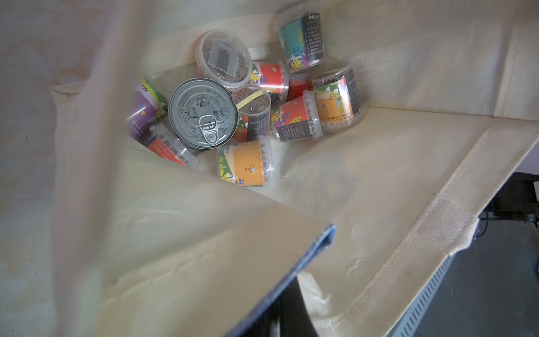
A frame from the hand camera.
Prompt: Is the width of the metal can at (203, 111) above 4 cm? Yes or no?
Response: yes

